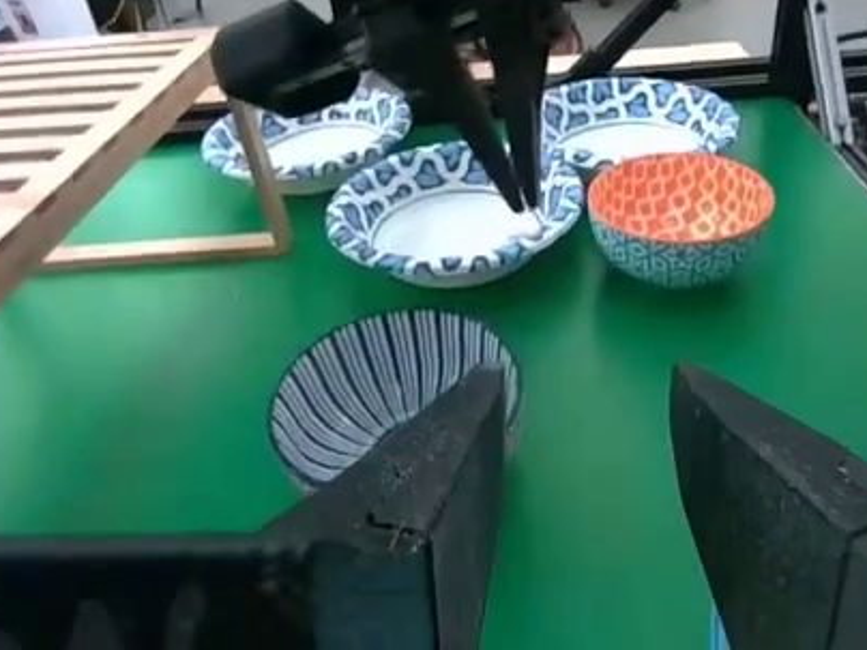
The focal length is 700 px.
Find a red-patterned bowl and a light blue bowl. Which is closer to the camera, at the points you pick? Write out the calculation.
Red-patterned bowl: pixel (679, 207), depth ≈ 51.4 cm
Light blue bowl: pixel (387, 361), depth ≈ 37.5 cm
Comparison: 37.5 < 51.4
Closer to the camera: light blue bowl
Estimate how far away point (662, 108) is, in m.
0.649
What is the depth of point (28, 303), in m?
0.501
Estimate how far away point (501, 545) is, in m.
0.321
